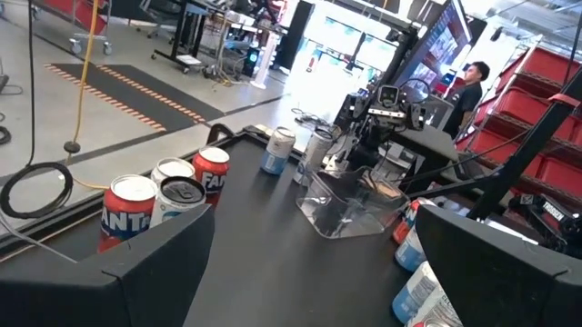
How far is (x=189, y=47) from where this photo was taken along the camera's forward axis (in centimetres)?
465.2

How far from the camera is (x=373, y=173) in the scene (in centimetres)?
86.5

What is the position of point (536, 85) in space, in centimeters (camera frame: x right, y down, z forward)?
(178.2, -59.1, 213.8)

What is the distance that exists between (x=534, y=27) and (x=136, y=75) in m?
5.347

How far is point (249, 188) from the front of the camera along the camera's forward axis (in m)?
0.714

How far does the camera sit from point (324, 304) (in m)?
0.494

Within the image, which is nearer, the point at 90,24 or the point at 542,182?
the point at 542,182

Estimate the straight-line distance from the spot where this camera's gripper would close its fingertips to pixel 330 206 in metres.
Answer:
0.528

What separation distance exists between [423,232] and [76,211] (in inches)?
20.25

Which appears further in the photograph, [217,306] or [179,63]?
[179,63]

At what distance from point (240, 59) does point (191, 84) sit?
1.617 meters

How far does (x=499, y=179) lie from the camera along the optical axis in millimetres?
741

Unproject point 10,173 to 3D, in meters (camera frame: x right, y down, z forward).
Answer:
(-1.510, 0.041, 1.557)

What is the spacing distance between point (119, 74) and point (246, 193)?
10.816 ft

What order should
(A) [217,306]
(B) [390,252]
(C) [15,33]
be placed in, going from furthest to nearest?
(C) [15,33] > (B) [390,252] > (A) [217,306]

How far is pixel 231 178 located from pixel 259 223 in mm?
164

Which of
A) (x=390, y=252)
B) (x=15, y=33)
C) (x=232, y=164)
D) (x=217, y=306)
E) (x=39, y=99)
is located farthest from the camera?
(x=15, y=33)

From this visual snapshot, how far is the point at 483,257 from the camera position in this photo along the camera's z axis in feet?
0.247

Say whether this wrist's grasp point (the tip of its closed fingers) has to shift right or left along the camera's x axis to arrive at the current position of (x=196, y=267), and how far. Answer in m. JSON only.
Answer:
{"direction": "left", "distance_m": 0.040}

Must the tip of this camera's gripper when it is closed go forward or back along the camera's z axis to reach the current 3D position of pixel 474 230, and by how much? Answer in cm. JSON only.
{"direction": "back", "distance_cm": 2.8}

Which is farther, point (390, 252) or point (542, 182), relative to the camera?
point (542, 182)

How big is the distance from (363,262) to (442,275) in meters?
0.576

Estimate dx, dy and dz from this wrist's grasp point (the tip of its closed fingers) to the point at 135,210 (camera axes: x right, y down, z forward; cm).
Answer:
(-20.6, 3.6, 25.5)

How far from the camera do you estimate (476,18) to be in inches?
175.48

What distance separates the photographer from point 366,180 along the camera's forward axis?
87.0cm

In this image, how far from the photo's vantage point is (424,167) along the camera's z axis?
1319 millimetres

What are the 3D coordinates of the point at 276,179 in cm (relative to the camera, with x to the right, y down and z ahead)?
(-4.5, 3.6, 80.6)
